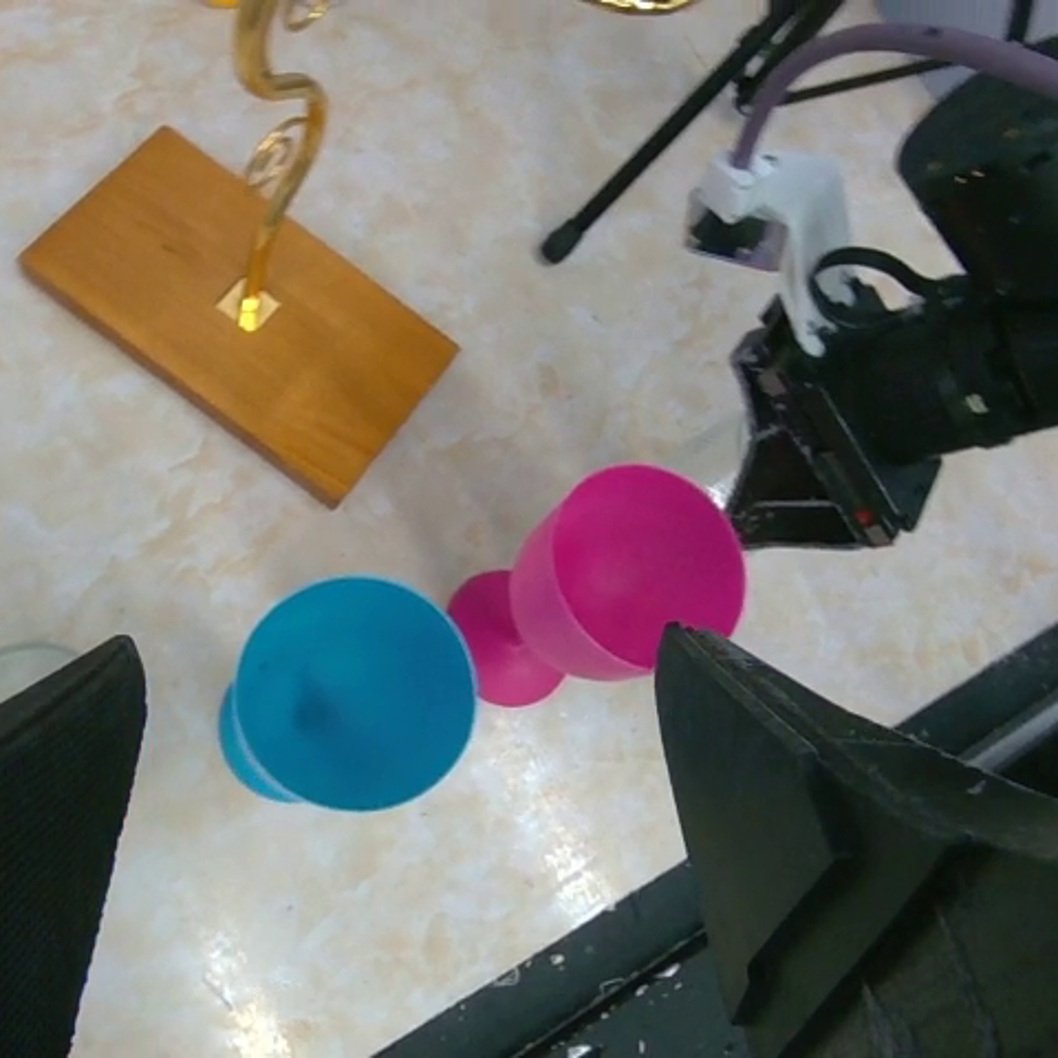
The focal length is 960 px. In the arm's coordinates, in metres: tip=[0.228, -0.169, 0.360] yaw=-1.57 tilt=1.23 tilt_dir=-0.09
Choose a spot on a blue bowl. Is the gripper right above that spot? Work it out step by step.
Blue bowl: at (347, 706)
Where the gripper would land: (282, 768)
Error right in the image: about 0.023 m
Error up in the image: about 0.024 m
Image right, in the arm's axes = (cos(yaw), sin(yaw)) = (cos(-1.57), sin(-1.57)) = (0.001, -1.000)
Image up, in the arm's axes = (-sin(yaw), cos(yaw)) = (1.000, 0.001)
Move = error right * image right + error up * image up = 0.023 * (0.001, -1.000) + 0.024 * (1.000, 0.001) = (0.024, -0.023) m
New position = tip + move = (0.228, -0.169) + (0.024, -0.023) = (0.252, -0.192) m
Length of the move = sqrt(0.024^2 + (-0.023)^2) = 0.033 m
Lined up (within 0.02 m)? 0.033 >= 0.02, so no
